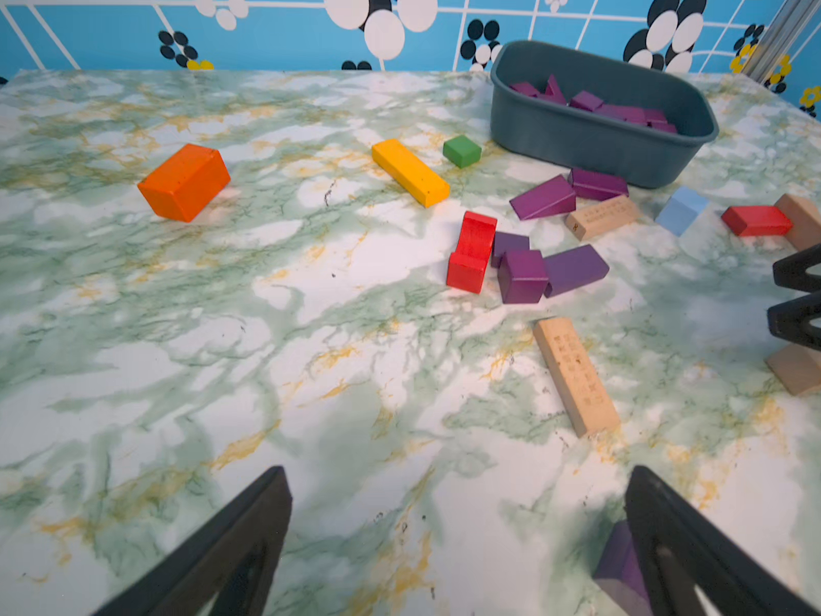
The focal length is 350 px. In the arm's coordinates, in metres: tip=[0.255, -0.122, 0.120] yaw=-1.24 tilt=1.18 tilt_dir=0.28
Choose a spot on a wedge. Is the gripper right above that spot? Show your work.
Wedge: pixel (544, 196)
Spot straight below the gripper: (424, 541)
Error right in the image ≈ 0.105 m
Error up in the image ≈ 0.262 m
Image right, in the arm's axes = (cos(yaw), sin(yaw)) = (cos(-1.24), sin(-1.24)) = (0.325, -0.946)
Image up, in the arm's axes = (-sin(yaw), cos(yaw)) = (0.946, 0.325)
Move = error right × image right + error up × image up = 0.105 × (0.325, -0.946) + 0.262 × (0.946, 0.325) = (0.282, -0.014) m
Target = tip + move = (0.255, -0.122) + (0.282, -0.014) = (0.537, -0.136) m
Distance to move = √(0.282² + (-0.014)²) = 0.282 m
Lined up (within 0.02 m)? 0.282 ≥ 0.02, so no
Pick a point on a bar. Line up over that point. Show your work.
Bar: pixel (596, 185)
Spot straight below the gripper: (424, 541)
Error right in the image ≈ 0.165 m
Error up in the image ≈ 0.288 m
Image right, in the arm's axes = (cos(yaw), sin(yaw)) = (cos(-1.24), sin(-1.24)) = (0.325, -0.946)
Image up, in the arm's axes = (-sin(yaw), cos(yaw)) = (0.946, 0.325)
Move = error right × image right + error up × image up = 0.165 × (0.325, -0.946) + 0.288 × (0.946, 0.325) = (0.326, -0.062) m
Target = tip + move = (0.255, -0.122) + (0.326, -0.062) = (0.581, -0.184) m
Distance to move = √(0.326² + (-0.062)²) = 0.332 m
Lined up already (within 0.02 m)? 0.332 ≥ 0.02, so no
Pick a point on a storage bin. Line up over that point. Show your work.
Storage bin: pixel (580, 139)
Spot straight below the gripper: (424, 541)
Error right in the image ≈ 0.146 m
Error up in the image ≈ 0.323 m
Image right, in the arm's axes = (cos(yaw), sin(yaw)) = (cos(-1.24), sin(-1.24)) = (0.325, -0.946)
Image up, in the arm's axes = (-sin(yaw), cos(yaw)) = (0.946, 0.325)
Move = error right × image right + error up × image up = 0.146 × (0.325, -0.946) + 0.323 × (0.946, 0.325) = (0.353, -0.033) m
Target = tip + move = (0.255, -0.122) + (0.353, -0.033) = (0.608, -0.155) m
Distance to move = √(0.353² + (-0.033)²) = 0.355 m
Lined up already (within 0.02 m)? 0.355 ≥ 0.02, so no
